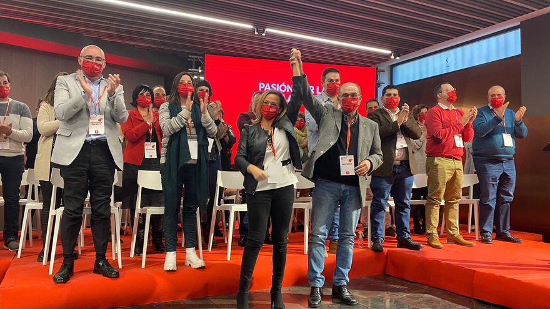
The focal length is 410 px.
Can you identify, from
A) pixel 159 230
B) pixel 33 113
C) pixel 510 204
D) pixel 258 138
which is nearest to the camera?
pixel 258 138

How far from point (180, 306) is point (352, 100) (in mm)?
1875

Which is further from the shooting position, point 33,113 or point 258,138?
point 33,113

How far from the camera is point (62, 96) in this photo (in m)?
2.72

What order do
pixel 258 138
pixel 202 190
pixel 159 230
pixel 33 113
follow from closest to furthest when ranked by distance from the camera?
pixel 258 138 → pixel 202 190 → pixel 159 230 → pixel 33 113

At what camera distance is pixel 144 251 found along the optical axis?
312 centimetres

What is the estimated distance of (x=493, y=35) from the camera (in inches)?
261

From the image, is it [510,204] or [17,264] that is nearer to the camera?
[17,264]

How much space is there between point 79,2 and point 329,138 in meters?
4.56

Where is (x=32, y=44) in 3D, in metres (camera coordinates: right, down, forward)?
(-3.92, -1.78, 6.65)

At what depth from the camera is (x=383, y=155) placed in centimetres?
370

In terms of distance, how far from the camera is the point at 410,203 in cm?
430

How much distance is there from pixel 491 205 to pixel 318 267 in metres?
2.59

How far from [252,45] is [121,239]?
425cm

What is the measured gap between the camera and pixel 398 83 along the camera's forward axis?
850 cm

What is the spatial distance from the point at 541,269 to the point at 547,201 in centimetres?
266

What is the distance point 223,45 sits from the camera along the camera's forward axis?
7383 mm

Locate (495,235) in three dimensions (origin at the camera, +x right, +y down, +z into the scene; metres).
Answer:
(2.67, 0.99, 5.00)

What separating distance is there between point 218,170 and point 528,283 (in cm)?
263

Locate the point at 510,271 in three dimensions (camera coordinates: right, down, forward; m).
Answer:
(1.79, 0.89, 3.14)

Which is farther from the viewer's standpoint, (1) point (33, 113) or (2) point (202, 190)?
(1) point (33, 113)

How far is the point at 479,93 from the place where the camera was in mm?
6688

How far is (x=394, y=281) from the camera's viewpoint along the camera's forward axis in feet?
12.0
